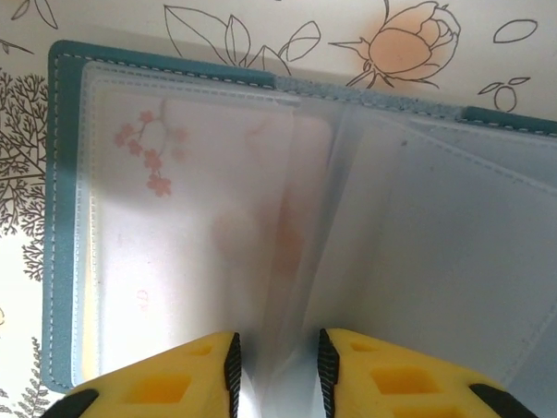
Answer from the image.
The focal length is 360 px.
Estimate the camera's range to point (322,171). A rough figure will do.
8 cm.

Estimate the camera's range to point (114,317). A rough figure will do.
11 cm.

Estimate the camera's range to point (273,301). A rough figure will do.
9 cm.

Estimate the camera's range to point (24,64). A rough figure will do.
10 cm.

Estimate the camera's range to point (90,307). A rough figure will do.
11 cm.

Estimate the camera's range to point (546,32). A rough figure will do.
7 cm.

